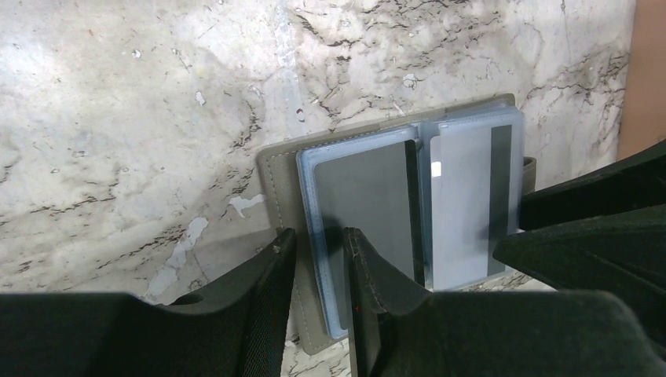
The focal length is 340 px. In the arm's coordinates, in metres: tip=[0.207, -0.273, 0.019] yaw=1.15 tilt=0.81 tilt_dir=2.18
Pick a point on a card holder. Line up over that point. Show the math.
Card holder: at (276, 181)
Spot straight below the gripper: (314, 232)
Error right in the image ≈ -0.015 m
Error up in the image ≈ 0.024 m
Image right, in the arm's axes = (cos(yaw), sin(yaw)) = (cos(1.15), sin(1.15)) = (0.408, 0.913)
Image up, in the arm's axes = (-sin(yaw), cos(yaw)) = (-0.913, 0.408)
Move = error right × image right + error up × image up = -0.015 × (0.408, 0.913) + 0.024 × (-0.913, 0.408) = (-0.028, -0.004) m
New position = tip + move = (0.207, -0.273) + (-0.028, -0.004) = (0.179, -0.277) m
Distance to move = √((-0.028)² + (-0.004)²) = 0.028 m
Lined up before the move (within 0.02 m)? 0.028 ≥ 0.02, so no
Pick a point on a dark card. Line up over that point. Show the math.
Dark card: at (365, 208)
Spot straight below the gripper: (314, 232)
Error right in the image ≈ 0.026 m
Error up in the image ≈ 0.008 m
Image right, in the arm's axes = (cos(yaw), sin(yaw)) = (cos(1.15), sin(1.15)) = (0.408, 0.913)
Image up, in the arm's axes = (-sin(yaw), cos(yaw)) = (-0.913, 0.408)
Move = error right × image right + error up × image up = 0.026 × (0.408, 0.913) + 0.008 × (-0.913, 0.408) = (0.003, 0.027) m
New position = tip + move = (0.207, -0.273) + (0.003, 0.027) = (0.210, -0.246) m
Distance to move = √(0.003² + 0.027²) = 0.027 m
Lined up before the move (within 0.02 m)? 0.027 ≥ 0.02, so no
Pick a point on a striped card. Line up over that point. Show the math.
Striped card: at (467, 204)
Spot straight below the gripper: (314, 232)
Error right in the image ≈ 0.085 m
Error up in the image ≈ 0.006 m
Image right, in the arm's axes = (cos(yaw), sin(yaw)) = (cos(1.15), sin(1.15)) = (0.408, 0.913)
Image up, in the arm's axes = (-sin(yaw), cos(yaw)) = (-0.913, 0.408)
Move = error right × image right + error up × image up = 0.085 × (0.408, 0.913) + 0.006 × (-0.913, 0.408) = (0.029, 0.080) m
New position = tip + move = (0.207, -0.273) + (0.029, 0.080) = (0.236, -0.193) m
Distance to move = √(0.029² + 0.080²) = 0.085 m
Lined up before the move (within 0.02 m)? 0.085 ≥ 0.02, so no
